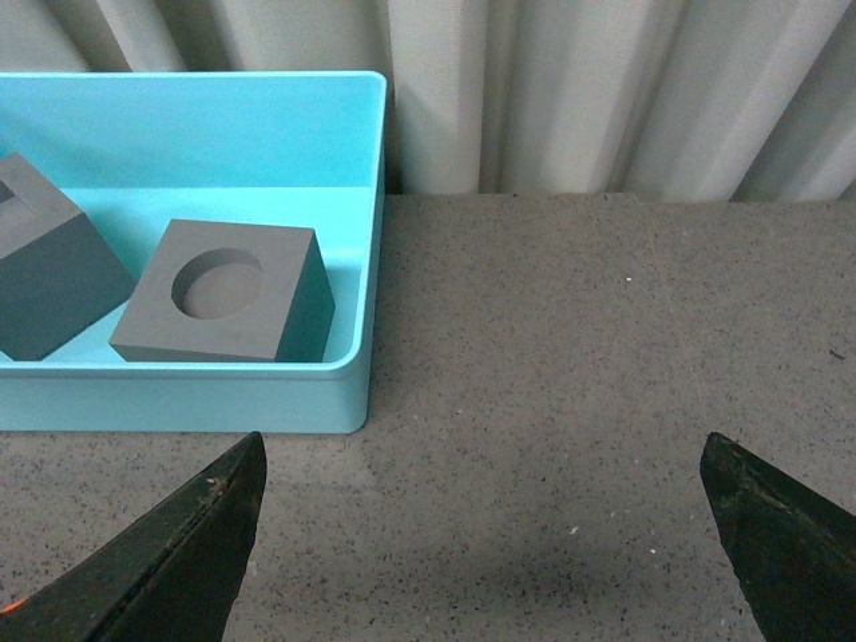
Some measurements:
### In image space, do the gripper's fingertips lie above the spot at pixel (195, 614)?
Yes.

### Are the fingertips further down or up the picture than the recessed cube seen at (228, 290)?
The fingertips are further down in the picture.

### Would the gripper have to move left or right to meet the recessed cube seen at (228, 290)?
Going by the photo, left.

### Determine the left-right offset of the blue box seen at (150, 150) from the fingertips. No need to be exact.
9in left or so.

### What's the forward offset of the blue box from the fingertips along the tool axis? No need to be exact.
Something like 14in.

